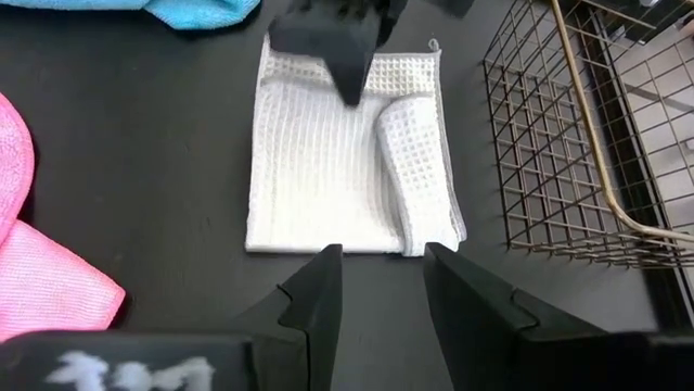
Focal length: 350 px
Query: Need to know the nearer one: the spot at pixel 259,172 or the spot at pixel 458,249.
Result: spot at pixel 259,172
Query: Find the distance between the table at pixel 142,152 and the camera. (in inches) Just the number.
Result: 10.2
Query: So how far away from us is the spot at pixel 86,36 in this picture? (in inches) Just the number.
Result: 11.0
Query: Is it the spot at pixel 545,103 or the spot at pixel 320,129 that's closer to the camera?
Result: spot at pixel 320,129
Query: I'd like the distance from the camera to the spot at pixel 315,324. (in inches) Just the number.
Result: 2.4
Query: Depth of the spot at pixel 319,79 from the viewer? (in inches) Just the number.
Result: 12.4
Query: What is the distance between the spot at pixel 458,249 and the table at pixel 142,152, measured point to point? (in inches) Just the number.
Result: 10.6
